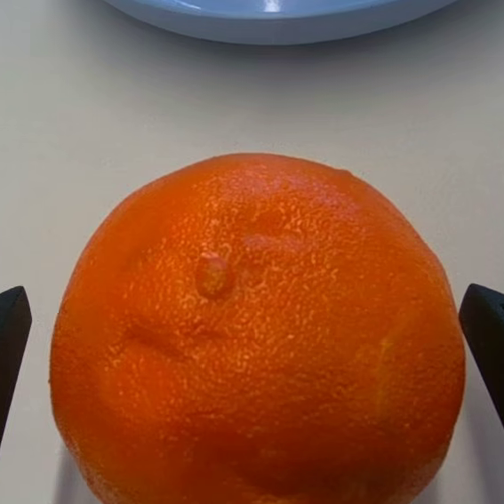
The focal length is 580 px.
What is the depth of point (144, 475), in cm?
8.2
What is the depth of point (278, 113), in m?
0.181
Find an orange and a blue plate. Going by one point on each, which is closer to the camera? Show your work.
Orange: pixel (258, 356), depth ≈ 7.7 cm
Blue plate: pixel (266, 28), depth ≈ 16.7 cm
Comparison: 7.7 < 16.7
Closer to the camera: orange
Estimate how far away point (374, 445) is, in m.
0.078
